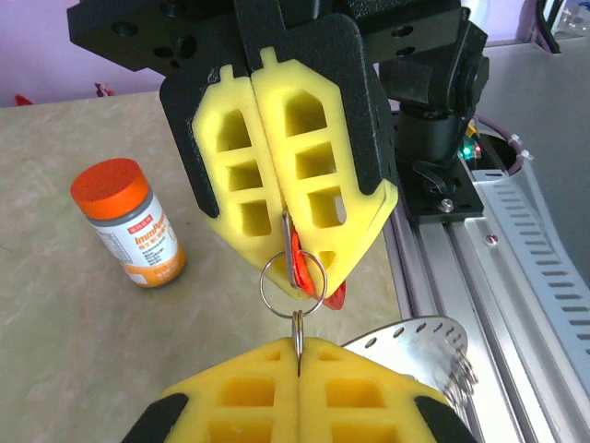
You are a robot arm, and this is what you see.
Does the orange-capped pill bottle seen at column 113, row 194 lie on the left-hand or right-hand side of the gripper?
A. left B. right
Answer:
A
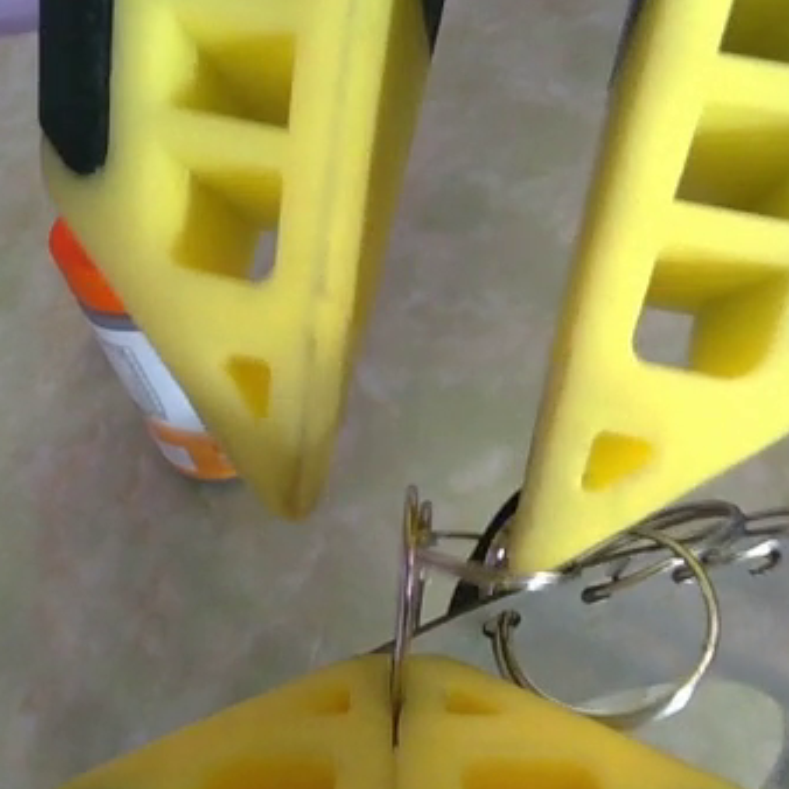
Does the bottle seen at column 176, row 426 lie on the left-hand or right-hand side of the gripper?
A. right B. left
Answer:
B
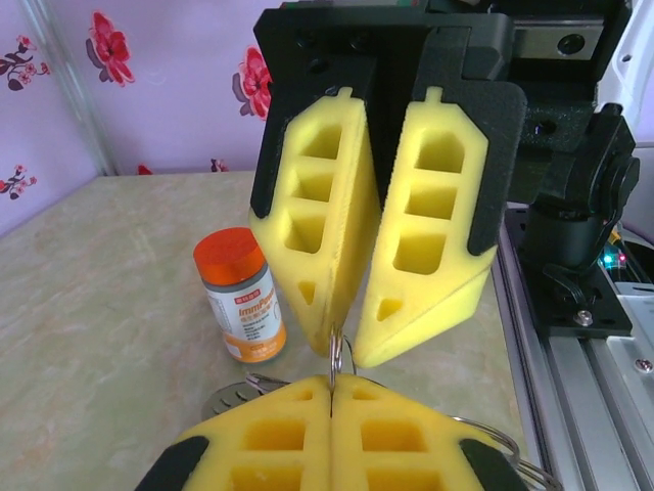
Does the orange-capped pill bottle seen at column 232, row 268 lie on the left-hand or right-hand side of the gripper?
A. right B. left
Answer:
B
